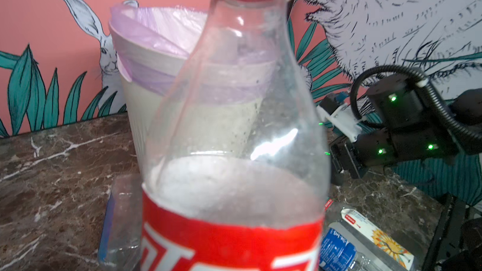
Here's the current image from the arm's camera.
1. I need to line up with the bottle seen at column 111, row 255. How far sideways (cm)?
17.4 cm to the left or so.
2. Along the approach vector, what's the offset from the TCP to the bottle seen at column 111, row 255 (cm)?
Close to 14.2 cm.
